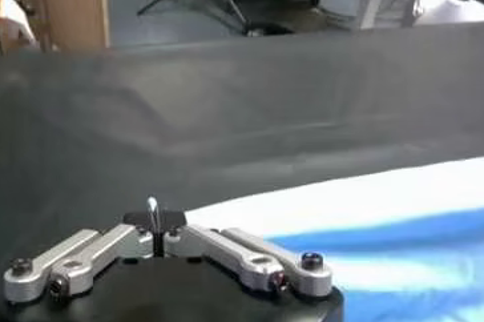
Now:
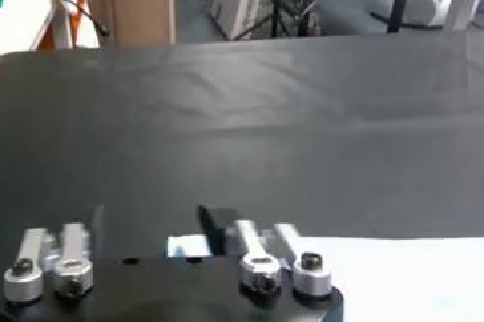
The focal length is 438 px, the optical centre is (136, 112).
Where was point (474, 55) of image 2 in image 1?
[405, 60]
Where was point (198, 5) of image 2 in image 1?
out of view
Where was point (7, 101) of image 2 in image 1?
out of view
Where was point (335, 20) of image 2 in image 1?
out of view
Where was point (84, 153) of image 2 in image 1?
[7, 210]
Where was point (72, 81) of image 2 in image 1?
out of view
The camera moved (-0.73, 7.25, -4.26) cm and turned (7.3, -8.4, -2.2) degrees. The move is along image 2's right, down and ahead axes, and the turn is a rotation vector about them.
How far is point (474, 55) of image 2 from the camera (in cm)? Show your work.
Same point in image 1: (405, 60)
Lens distortion: small
Without the rotation = (405, 60) rotated by (-7.3, 8.4, 2.2) degrees = (502, 126)
Disparity in y = 126 − 55 = 71 px
Pixels from centre = 126 − 112 = 14 px
Depth = (focal length × move down − pixels from centre × move ahead) ÷ disparity = (438 × 7.25 − 14 × (-4.26)) ÷ 71 = (3175.5 − (-59.64)) ÷ 71 = 3235.14 ÷ 71 = 45.6 cm
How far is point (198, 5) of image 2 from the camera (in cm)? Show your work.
Same point in image 1: out of view, so can't triangulate
Estimated depth ≈ 328.0 cm
